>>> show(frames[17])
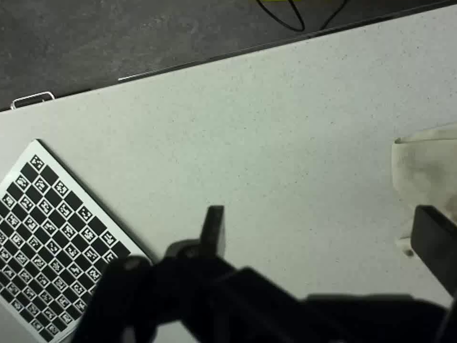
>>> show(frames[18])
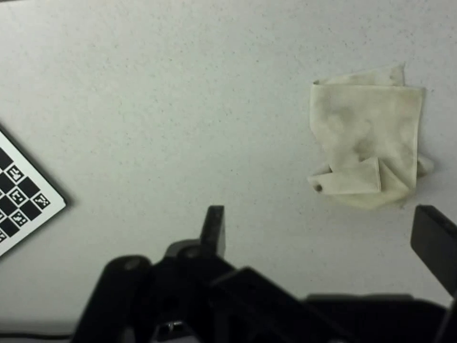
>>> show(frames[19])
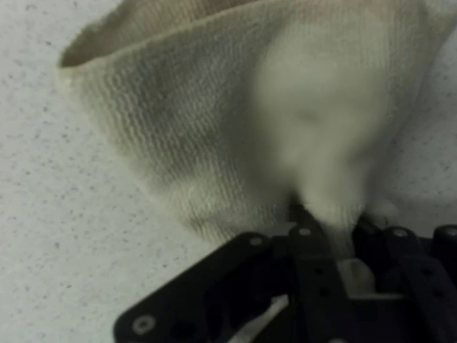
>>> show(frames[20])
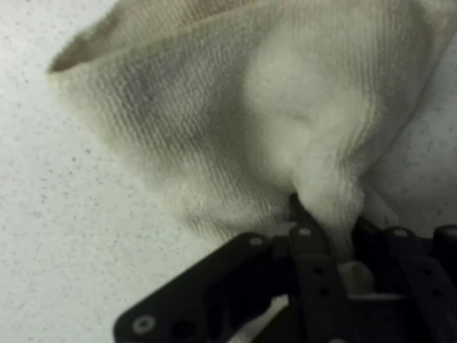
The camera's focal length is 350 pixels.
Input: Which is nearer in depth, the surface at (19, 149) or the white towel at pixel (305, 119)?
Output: The white towel at pixel (305, 119)
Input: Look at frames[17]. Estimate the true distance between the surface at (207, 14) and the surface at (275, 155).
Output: Roughly 0.996 m
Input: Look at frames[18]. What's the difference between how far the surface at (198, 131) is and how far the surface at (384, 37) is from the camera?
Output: Roughly 0.091 m
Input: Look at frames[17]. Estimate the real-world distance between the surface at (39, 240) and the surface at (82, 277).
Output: Roughly 0.108 m
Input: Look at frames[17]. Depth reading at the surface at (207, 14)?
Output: Roughly 1.318 m
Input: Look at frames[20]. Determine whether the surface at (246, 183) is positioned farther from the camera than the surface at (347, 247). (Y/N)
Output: Y
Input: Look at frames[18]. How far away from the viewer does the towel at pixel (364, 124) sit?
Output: Roughly 0.483 m
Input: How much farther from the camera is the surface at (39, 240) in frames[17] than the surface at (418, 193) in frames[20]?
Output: 0.528 m
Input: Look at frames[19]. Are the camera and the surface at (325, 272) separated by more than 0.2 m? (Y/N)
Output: N
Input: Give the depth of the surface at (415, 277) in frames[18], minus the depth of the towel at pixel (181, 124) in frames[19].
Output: 0.452 m
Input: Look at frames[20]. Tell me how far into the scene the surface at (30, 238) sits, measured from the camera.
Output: Roughly 0.212 m
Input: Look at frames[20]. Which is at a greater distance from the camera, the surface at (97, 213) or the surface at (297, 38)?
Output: The surface at (97, 213)
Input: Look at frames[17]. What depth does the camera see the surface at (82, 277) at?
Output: Roughly 0.693 m
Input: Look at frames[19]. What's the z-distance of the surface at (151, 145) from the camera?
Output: Roughly 0.136 m
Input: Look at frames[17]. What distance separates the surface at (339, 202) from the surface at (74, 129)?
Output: Roughly 0.439 m
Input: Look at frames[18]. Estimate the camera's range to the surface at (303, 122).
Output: Roughly 0.509 m
